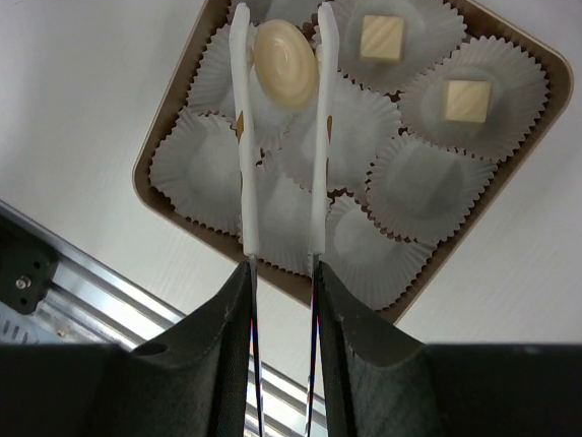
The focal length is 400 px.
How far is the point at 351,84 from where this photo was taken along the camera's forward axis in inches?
9.09

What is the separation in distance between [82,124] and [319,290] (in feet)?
0.853

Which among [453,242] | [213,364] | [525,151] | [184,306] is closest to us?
[213,364]

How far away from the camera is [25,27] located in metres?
0.286

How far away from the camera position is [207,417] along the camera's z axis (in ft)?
0.195

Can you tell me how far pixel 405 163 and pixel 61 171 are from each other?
26.3 centimetres

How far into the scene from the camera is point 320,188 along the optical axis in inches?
5.53

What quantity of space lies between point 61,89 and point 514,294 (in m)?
0.360

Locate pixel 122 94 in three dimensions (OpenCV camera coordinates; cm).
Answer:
(-12.3, -9.1, 28.7)

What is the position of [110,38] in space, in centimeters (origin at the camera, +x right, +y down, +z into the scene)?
(-12.8, -12.8, 27.7)

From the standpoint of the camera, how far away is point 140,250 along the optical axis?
320 mm

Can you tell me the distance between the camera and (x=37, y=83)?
0.972ft

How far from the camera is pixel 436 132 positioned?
235 mm

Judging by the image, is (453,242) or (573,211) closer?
(453,242)

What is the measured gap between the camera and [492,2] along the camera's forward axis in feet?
0.758

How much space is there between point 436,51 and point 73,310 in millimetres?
346

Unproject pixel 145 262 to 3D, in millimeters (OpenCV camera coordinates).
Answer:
(-118, 36, 322)

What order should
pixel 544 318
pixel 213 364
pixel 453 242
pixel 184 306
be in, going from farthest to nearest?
pixel 184 306 > pixel 544 318 > pixel 453 242 > pixel 213 364

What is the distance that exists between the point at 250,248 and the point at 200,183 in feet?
0.514

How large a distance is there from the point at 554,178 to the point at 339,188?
0.137m

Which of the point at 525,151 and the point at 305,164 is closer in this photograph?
the point at 525,151

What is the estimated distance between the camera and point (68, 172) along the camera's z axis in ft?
1.024
